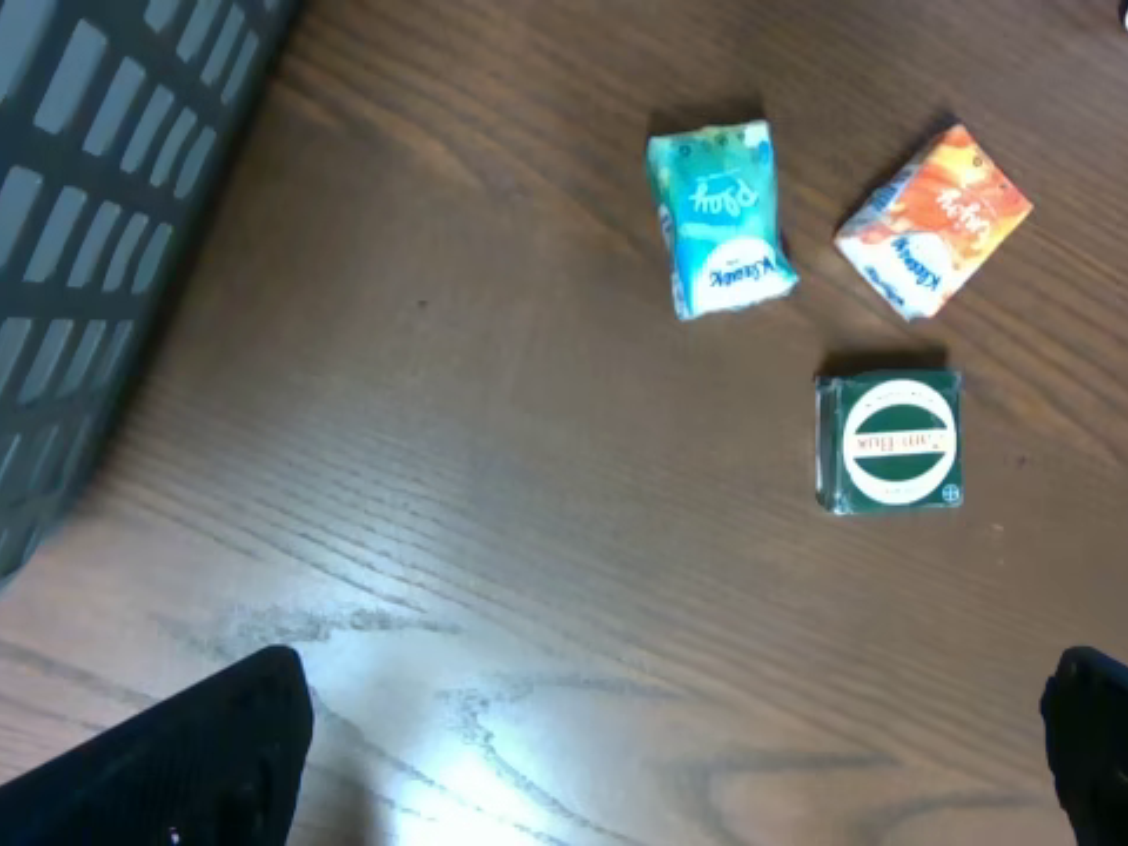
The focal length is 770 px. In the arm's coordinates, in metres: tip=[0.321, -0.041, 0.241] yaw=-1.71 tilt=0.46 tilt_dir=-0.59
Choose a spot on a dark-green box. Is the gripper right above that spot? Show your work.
Dark-green box: at (887, 412)
Where the gripper would land: (551, 475)
Offset right in the picture ≈ 0.145 m
Offset up in the picture ≈ 0.029 m
Picture right, in the arm's axes = (cos(yaw), sin(yaw)) = (cos(-1.71), sin(-1.71)) = (-0.139, -0.990)
Picture up, in the arm's axes = (-sin(yaw), cos(yaw)) = (0.990, -0.139)
Move = offset right × picture right + offset up × picture up = 0.145 × (-0.139, -0.990) + 0.029 × (0.990, -0.139) = (0.009, -0.148) m
Target = tip + move = (0.321, -0.041) + (0.009, -0.148) = (0.330, -0.189) m
Distance to move = √(0.009² + (-0.148)²) = 0.148 m
Lined up (within 0.02 m)? 0.148 ≥ 0.02, so no
